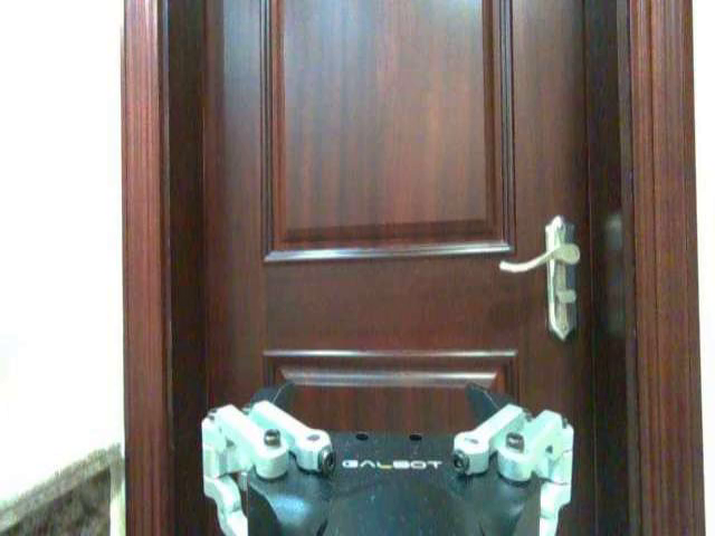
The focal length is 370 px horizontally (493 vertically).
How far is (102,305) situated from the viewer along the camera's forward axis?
2.081 feet

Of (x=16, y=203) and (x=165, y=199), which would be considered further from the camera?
(x=16, y=203)

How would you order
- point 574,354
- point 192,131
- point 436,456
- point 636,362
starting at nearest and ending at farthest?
1. point 436,456
2. point 636,362
3. point 574,354
4. point 192,131

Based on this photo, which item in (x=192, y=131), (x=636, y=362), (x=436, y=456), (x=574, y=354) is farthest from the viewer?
(x=192, y=131)

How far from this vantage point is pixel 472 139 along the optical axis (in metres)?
0.632

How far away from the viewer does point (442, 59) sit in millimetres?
643

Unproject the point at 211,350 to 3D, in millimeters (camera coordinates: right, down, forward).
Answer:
(-292, 114, 698)

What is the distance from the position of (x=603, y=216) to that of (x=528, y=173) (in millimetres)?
122

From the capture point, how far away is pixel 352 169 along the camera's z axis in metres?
0.664

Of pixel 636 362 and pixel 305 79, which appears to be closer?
pixel 636 362

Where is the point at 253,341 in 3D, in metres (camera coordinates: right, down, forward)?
(-0.209, 0.099, 0.688)

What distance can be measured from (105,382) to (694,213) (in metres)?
0.895

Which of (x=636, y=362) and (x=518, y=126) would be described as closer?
(x=636, y=362)

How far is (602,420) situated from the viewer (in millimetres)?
557

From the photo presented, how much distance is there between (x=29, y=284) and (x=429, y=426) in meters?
0.744

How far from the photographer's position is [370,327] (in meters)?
0.654

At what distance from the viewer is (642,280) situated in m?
0.486

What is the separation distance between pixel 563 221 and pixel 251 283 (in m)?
0.554

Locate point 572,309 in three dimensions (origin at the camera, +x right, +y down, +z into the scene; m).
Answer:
(0.340, 0.047, 0.593)

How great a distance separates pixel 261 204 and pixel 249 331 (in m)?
0.180

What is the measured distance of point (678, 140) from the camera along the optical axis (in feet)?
1.561

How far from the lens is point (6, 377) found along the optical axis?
2.096 feet

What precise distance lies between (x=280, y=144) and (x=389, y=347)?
0.347m
